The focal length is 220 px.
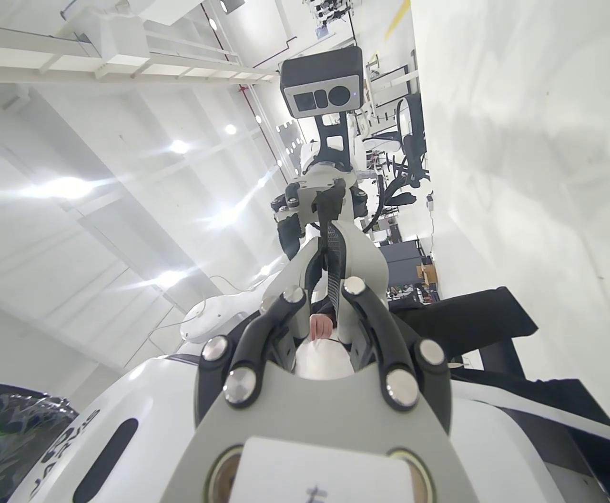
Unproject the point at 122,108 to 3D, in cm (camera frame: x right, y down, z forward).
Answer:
(-354.9, -223.2, 374.5)

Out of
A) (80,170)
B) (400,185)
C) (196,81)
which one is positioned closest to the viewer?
(400,185)

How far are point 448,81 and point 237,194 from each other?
5.83m

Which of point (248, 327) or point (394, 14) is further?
point (394, 14)

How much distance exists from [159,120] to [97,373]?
15.168ft

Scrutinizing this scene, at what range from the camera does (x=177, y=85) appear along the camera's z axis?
4562mm

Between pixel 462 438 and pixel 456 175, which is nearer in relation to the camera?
pixel 462 438

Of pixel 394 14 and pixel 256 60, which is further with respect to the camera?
pixel 256 60

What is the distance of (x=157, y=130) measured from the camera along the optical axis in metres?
4.14

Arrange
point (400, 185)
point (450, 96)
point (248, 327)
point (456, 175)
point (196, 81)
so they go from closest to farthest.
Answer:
point (248, 327), point (450, 96), point (456, 175), point (400, 185), point (196, 81)

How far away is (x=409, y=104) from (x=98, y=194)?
4914 mm

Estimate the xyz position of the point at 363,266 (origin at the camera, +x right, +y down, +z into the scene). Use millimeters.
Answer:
(19, 14, 100)

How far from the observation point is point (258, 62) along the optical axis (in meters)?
5.90

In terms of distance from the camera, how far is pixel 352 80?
6.24 inches

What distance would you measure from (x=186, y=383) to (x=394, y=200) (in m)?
2.36

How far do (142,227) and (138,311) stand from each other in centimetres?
154.2

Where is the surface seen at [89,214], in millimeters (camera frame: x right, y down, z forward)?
(-3764, -333, 3421)

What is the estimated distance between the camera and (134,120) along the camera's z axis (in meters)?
3.86

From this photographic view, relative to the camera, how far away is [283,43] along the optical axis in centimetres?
551.1

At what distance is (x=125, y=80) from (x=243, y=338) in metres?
5.81

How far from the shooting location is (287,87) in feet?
0.54

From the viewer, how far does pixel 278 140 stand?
6.72 metres

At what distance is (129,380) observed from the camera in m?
0.35
